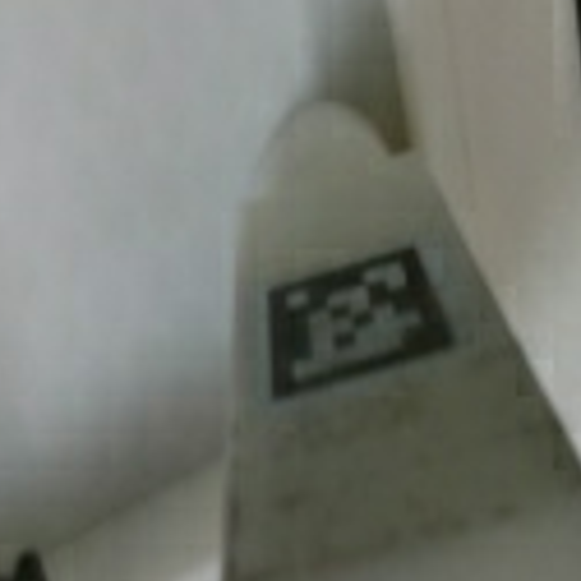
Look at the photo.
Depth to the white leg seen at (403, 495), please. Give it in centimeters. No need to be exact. 6 cm
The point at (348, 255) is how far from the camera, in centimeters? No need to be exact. 10 cm
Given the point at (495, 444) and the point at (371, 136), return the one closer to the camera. The point at (495, 444)
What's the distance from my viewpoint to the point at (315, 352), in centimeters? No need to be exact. 8 cm
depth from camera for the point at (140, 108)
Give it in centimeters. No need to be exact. 14 cm
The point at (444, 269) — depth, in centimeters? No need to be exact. 9 cm
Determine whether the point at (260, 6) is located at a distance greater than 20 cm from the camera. No
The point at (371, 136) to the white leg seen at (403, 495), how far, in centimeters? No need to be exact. 8 cm
